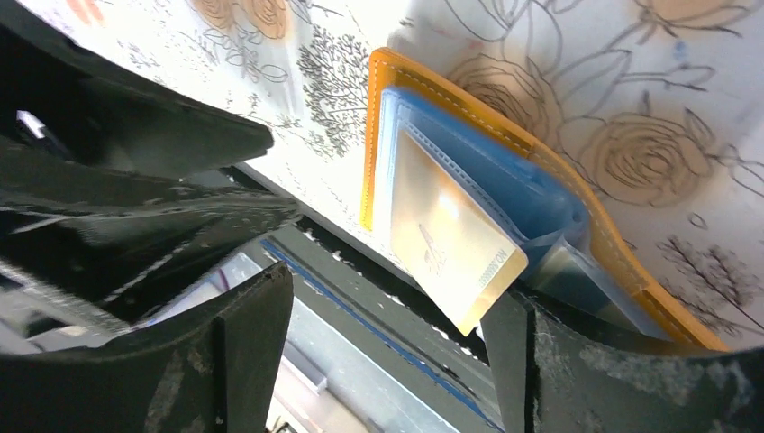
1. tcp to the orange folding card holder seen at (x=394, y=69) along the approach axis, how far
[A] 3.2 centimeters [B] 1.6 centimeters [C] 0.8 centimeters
[A]
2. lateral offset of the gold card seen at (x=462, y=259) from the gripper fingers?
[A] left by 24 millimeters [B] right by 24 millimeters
[B]
